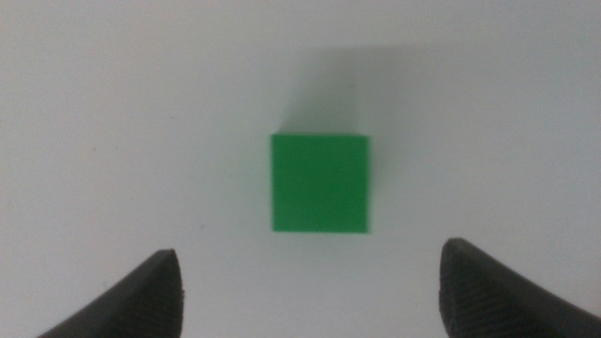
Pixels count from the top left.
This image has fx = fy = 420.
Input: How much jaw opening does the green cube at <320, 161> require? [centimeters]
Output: 4.7 cm
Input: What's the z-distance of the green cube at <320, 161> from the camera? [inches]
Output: 8.1 in
